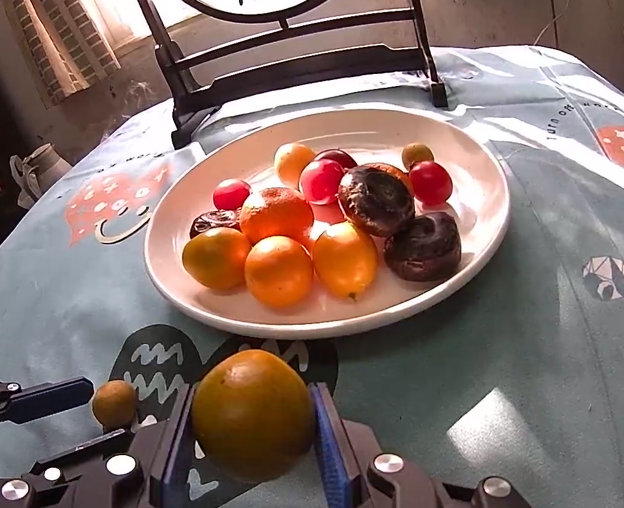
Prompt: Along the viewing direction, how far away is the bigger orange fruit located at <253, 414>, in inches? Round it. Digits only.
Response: 4

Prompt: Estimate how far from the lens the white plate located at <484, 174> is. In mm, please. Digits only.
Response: 234

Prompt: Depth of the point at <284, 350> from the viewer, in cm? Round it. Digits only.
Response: 19

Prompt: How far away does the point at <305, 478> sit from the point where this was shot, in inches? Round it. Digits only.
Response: 5

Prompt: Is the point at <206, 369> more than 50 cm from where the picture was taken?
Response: no

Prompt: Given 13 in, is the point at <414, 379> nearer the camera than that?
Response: yes

